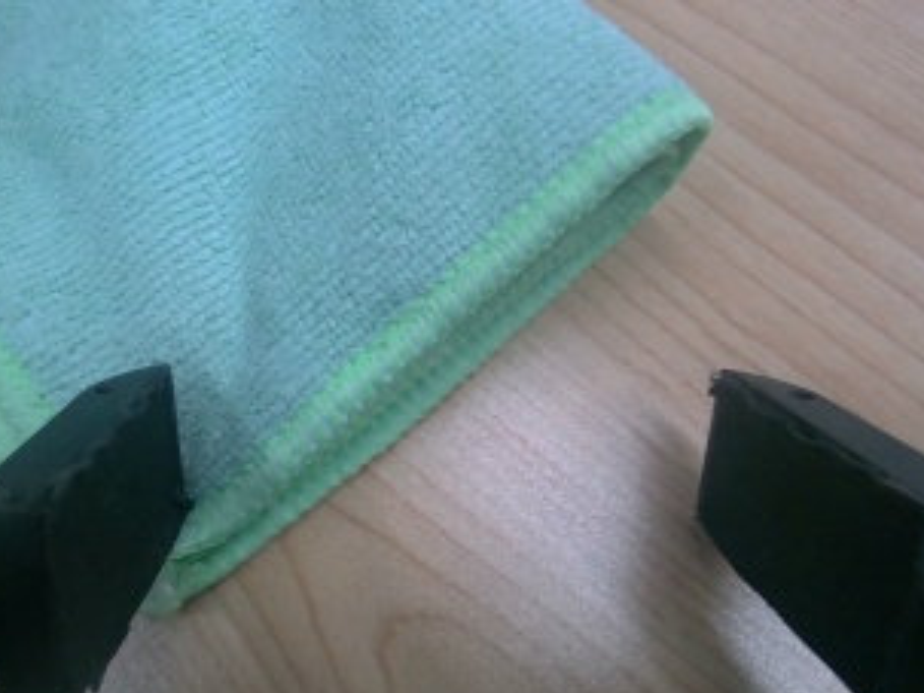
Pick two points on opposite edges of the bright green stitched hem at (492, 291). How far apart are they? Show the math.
Physical size ≈ 10.6 cm
Edges: (147, 603), (700, 104)
Size in the image = √((700 − 147)² + (603 − 104)²) = 745 px
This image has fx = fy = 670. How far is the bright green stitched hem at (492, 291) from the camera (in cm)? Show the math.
Depth = focal length × physical size ÷ size in the image = 670 × 10.6 ÷ 745 = 9.5 cm
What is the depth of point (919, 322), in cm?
11.4
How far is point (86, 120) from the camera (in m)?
0.116
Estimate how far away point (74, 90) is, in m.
0.118
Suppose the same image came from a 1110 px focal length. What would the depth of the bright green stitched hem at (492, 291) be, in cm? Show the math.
Depth = focal length × physical size ÷ size in the image = 1110 × 10.6 ÷ 745 = 15.8 cm
